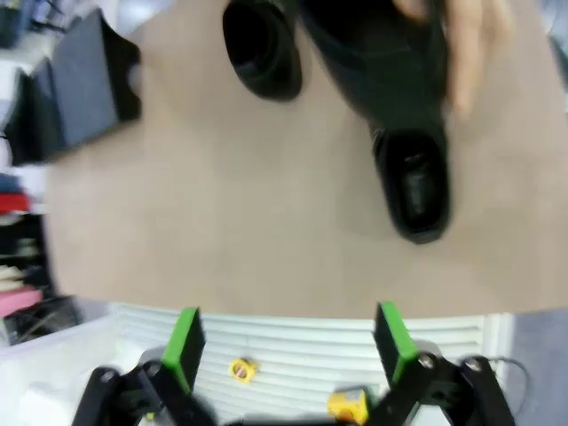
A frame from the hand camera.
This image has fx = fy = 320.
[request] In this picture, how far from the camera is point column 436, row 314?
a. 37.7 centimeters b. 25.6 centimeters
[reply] a
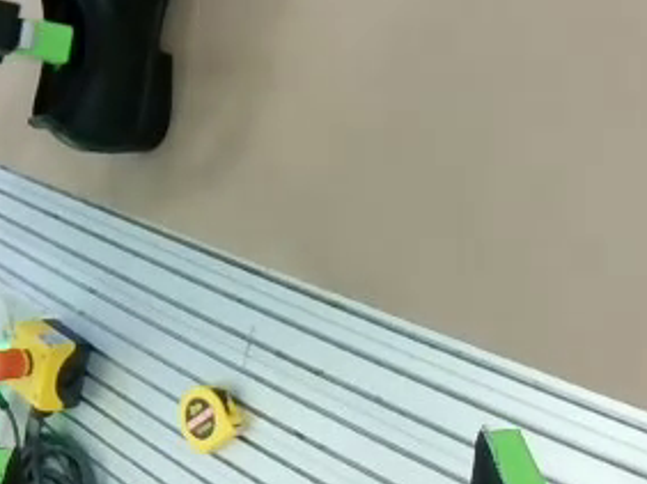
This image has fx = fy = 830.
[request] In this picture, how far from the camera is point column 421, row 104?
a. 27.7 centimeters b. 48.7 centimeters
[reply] b
